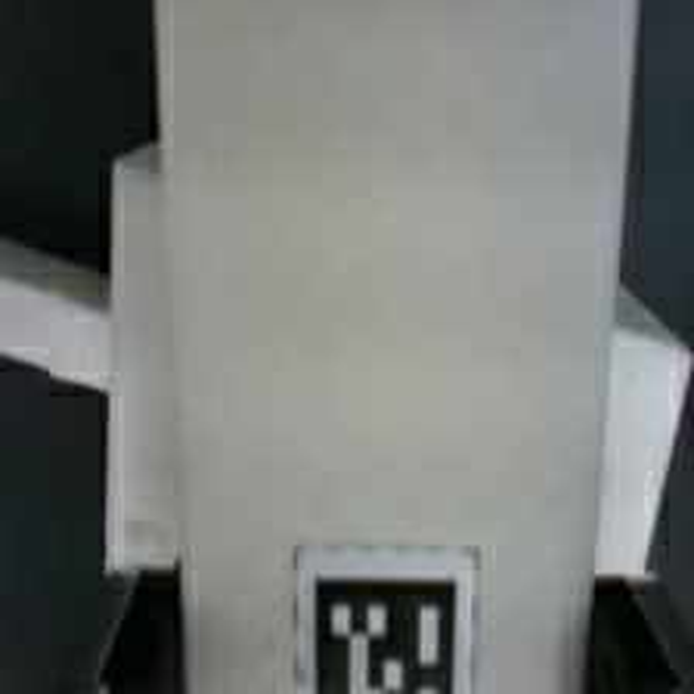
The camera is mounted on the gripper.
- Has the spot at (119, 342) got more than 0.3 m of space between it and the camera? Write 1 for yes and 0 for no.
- 0
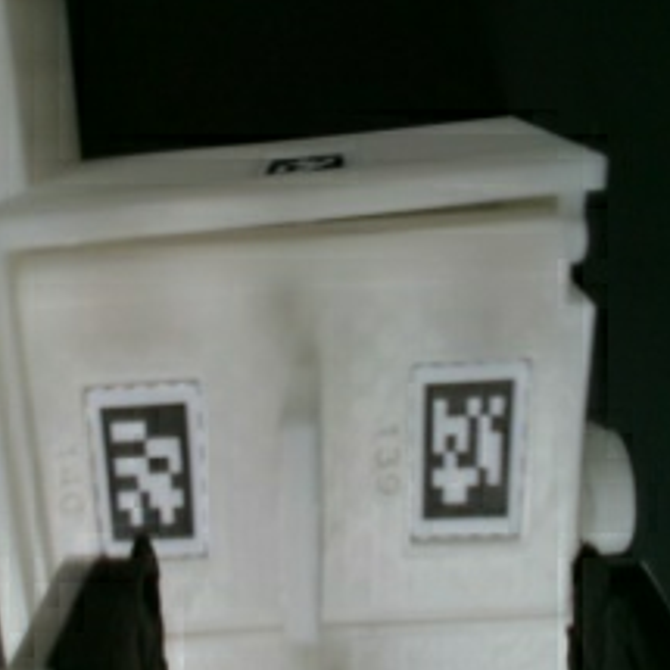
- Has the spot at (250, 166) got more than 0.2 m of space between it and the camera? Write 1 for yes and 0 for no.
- 0
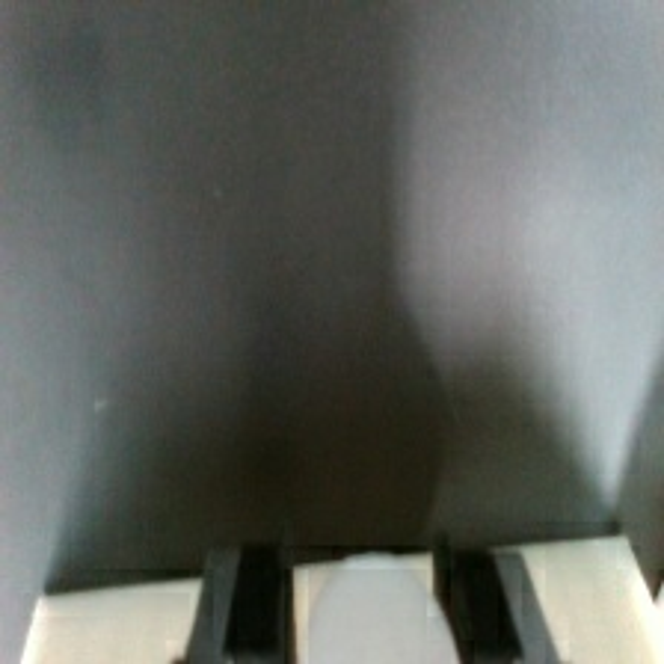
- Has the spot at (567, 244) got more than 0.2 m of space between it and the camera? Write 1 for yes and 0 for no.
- 0
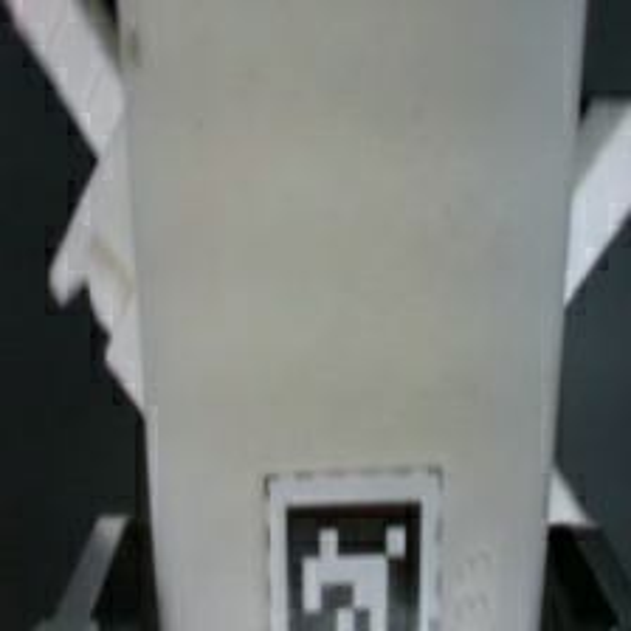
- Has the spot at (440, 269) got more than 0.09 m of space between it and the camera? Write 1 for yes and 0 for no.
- 0
